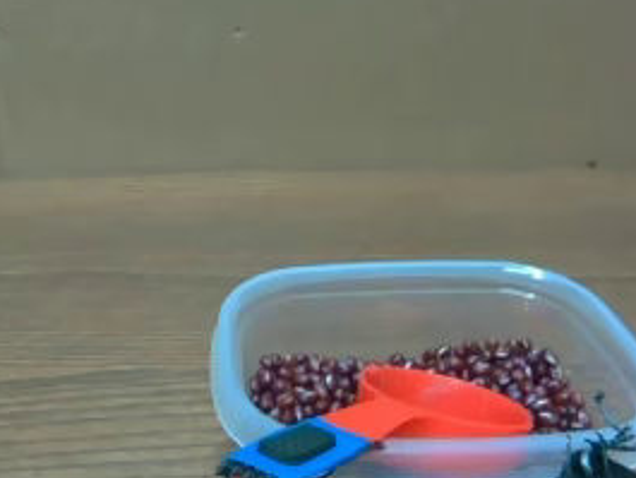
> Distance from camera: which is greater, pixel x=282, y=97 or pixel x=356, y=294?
pixel x=282, y=97
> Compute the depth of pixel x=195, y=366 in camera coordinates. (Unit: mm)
406
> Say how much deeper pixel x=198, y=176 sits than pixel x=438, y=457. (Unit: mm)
355
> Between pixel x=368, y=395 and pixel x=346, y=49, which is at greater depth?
pixel x=346, y=49
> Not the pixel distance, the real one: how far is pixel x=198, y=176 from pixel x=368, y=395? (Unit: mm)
351
